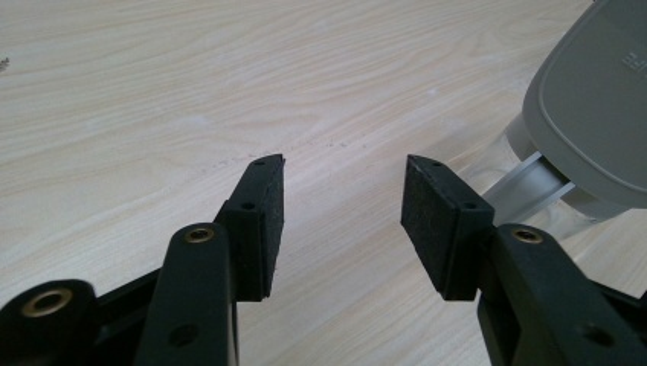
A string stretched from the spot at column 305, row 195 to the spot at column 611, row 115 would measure 6.4 inches.
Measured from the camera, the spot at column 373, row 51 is 12.9 inches away.
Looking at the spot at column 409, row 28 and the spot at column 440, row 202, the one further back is the spot at column 409, row 28.
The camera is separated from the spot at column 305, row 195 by 9.0 inches.
